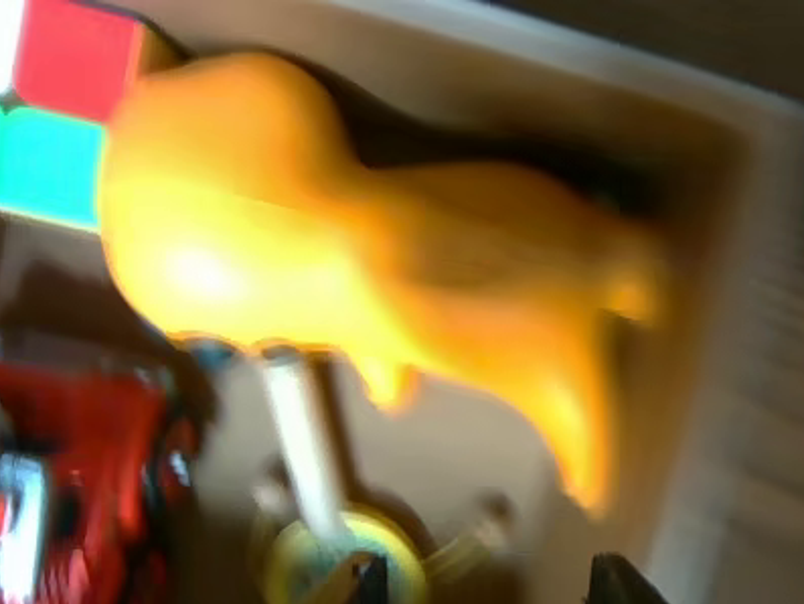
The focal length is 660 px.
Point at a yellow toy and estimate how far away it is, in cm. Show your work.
Position in the image: (438, 270)
Edges: (106, 148), (603, 353)
Apparent size = sqrt((603 - 106)^2 + (353 - 148)^2) = 538 px
True size ≈ 11.9 cm
Distance from the camera = focal length * true size / apparent size = 660 * 11.9 / 538 = 14.6 cm
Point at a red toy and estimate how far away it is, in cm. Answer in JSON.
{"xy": [96, 416], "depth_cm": 16.5}
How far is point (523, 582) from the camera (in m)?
0.231
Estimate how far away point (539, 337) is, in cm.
15.4
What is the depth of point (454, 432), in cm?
22.1
